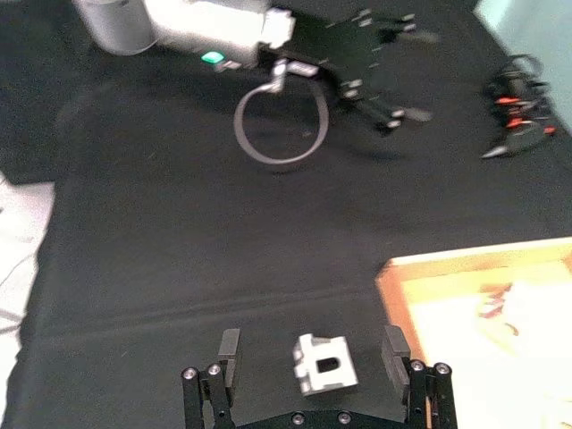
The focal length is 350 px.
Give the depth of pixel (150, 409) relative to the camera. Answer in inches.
9.2 inches

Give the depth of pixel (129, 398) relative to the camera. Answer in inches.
9.3 inches

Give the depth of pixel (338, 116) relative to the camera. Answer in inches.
16.1 inches

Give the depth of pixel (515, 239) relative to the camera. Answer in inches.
13.8 inches

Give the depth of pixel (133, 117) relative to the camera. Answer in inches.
14.5 inches

